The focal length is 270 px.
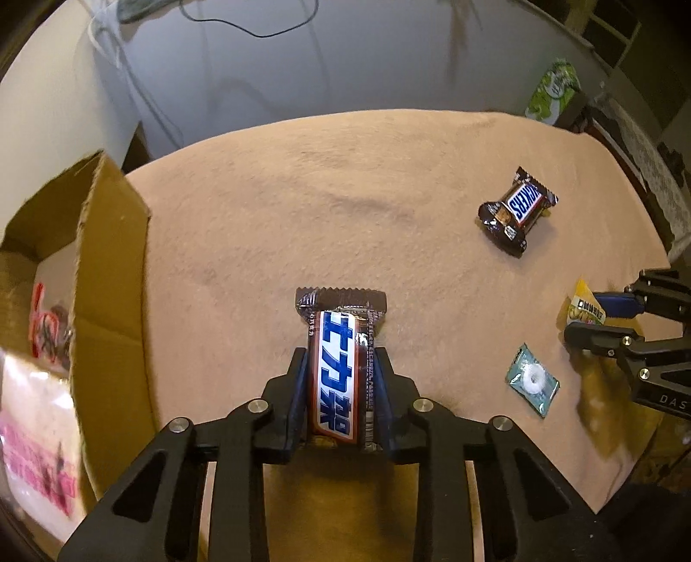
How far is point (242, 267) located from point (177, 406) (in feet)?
0.288

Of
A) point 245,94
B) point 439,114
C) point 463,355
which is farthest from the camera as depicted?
point 245,94

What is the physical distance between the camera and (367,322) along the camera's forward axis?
115 millimetres

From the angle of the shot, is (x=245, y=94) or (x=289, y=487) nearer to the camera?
(x=289, y=487)

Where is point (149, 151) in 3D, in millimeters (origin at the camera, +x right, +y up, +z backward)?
(-486, 348, -480)

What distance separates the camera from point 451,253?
15.2 cm

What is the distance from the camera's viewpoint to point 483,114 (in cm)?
21.1

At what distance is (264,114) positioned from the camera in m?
0.532

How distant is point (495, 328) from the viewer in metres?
0.138

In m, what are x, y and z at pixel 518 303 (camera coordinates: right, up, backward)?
(0.115, -0.010, -0.144)

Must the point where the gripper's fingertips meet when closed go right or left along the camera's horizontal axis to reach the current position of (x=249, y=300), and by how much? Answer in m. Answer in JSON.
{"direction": "left", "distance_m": 0.048}

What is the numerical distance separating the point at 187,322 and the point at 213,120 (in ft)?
1.953

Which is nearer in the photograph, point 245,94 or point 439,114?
point 439,114

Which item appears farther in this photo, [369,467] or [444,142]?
[444,142]

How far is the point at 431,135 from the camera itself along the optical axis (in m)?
0.188

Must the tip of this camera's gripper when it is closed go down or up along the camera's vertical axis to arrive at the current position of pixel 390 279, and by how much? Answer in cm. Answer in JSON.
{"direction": "up", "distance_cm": 3.9}

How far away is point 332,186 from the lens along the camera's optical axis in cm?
16.2

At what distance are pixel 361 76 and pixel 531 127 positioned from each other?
1.474 ft

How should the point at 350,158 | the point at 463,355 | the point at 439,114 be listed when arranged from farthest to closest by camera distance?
the point at 439,114 → the point at 350,158 → the point at 463,355

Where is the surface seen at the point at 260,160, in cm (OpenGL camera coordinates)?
(-5.7, 9.0, -16.7)

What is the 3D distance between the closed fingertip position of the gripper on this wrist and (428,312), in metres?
0.053

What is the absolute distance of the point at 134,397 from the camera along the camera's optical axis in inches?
3.91

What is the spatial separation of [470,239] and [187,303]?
0.178 metres

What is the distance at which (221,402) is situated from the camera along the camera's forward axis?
0.118m

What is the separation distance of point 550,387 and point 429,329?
99 mm

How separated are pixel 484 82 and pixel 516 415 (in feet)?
2.781

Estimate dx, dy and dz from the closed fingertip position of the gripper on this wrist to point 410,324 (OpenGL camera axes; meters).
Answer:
(0.037, 0.016, -0.007)
